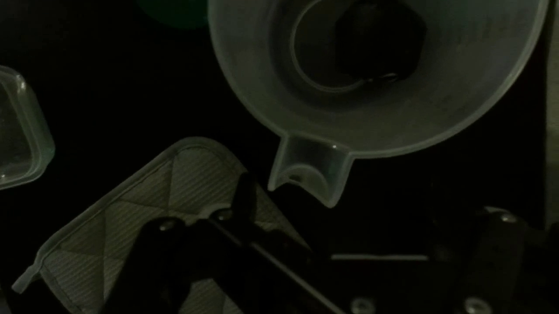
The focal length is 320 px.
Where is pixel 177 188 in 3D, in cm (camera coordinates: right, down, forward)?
(-8.5, 2.5, 26.2)

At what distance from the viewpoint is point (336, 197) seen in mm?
152

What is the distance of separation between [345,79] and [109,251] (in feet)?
0.802

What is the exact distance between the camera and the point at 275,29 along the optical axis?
0.228 m

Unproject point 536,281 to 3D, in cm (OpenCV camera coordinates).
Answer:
(9.0, 4.4, 11.4)

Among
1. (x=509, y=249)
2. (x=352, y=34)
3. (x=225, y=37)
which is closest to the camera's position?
(x=509, y=249)

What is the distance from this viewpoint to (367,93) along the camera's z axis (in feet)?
0.771

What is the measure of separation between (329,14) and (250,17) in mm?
85

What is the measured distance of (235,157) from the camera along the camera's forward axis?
0.848 ft

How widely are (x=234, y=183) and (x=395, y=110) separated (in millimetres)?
135

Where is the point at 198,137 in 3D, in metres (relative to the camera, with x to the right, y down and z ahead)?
(-0.068, -0.017, 0.258)

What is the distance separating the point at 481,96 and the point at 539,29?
34mm

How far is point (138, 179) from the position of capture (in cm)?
26.5

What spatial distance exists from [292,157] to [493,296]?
0.095m

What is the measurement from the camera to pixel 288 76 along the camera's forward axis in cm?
24.3

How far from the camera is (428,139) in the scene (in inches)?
5.57

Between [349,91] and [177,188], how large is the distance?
0.515 feet

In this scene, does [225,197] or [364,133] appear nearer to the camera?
[364,133]

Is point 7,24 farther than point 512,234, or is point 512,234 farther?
point 7,24

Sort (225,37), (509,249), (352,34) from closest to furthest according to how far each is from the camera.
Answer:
(509,249), (225,37), (352,34)

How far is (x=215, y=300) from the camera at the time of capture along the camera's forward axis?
0.281 m

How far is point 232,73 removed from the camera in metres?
0.140

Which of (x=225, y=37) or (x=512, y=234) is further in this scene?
(x=225, y=37)
